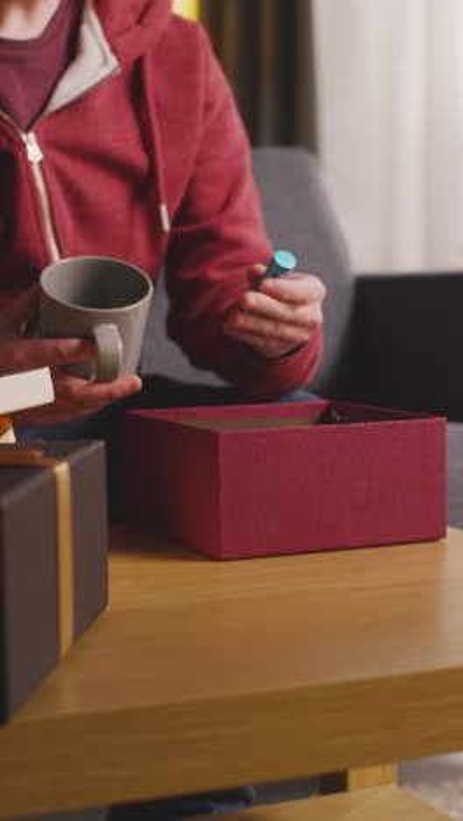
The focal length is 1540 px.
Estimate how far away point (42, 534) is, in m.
0.867
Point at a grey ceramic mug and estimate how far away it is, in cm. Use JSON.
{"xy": [97, 311], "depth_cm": 113.6}
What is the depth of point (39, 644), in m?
0.870
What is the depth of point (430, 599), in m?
0.998
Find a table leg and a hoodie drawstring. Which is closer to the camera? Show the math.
Table leg: at (358, 779), depth ≈ 118.9 cm
Hoodie drawstring: at (155, 144), depth ≈ 155.9 cm
Compare the depths: 118.9 < 155.9
Closer: table leg
